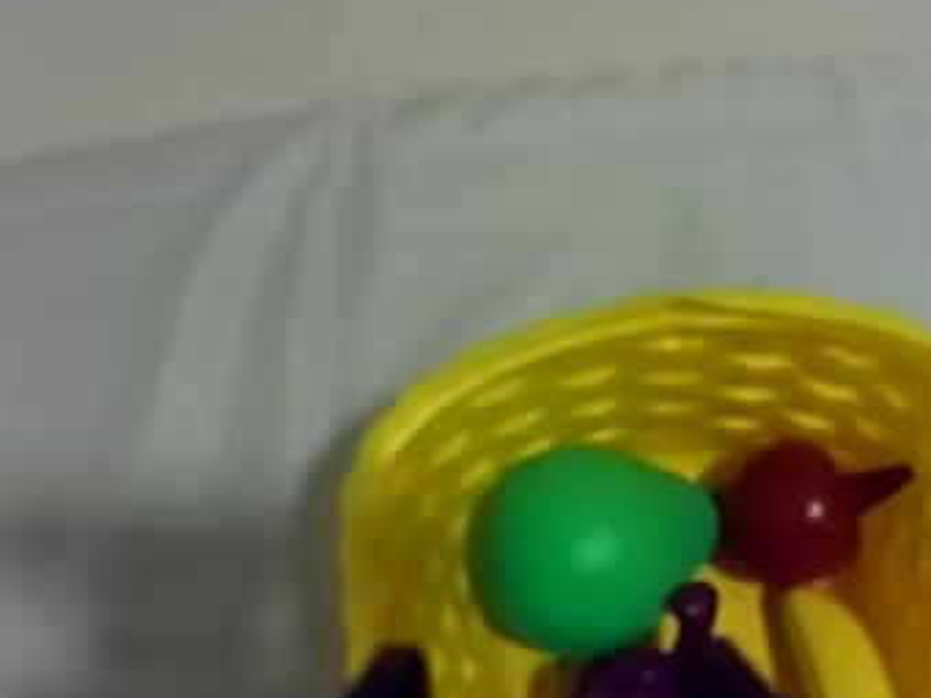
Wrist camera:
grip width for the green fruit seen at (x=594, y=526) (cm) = 7
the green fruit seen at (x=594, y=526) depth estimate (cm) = 34
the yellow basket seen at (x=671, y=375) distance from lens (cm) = 34
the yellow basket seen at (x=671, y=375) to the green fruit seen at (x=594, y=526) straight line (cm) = 5
